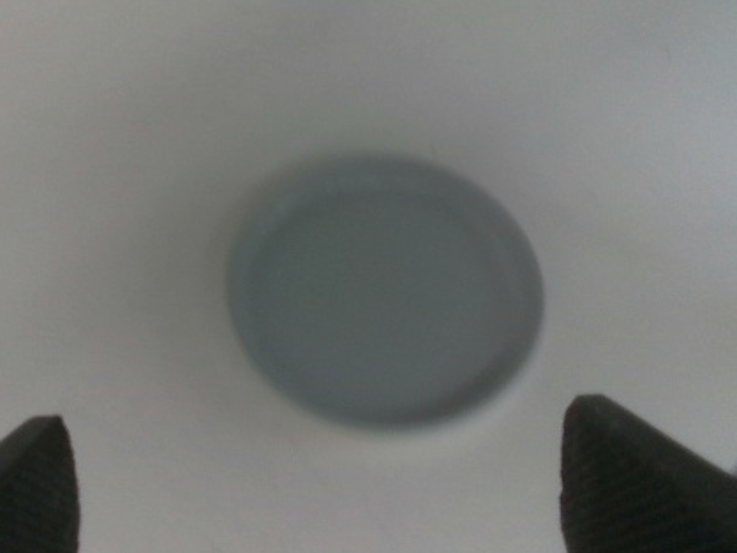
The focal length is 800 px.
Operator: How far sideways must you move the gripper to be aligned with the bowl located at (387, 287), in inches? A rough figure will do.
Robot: Right 2 inches.
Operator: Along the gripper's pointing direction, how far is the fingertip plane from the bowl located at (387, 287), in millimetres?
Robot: ~330 millimetres.
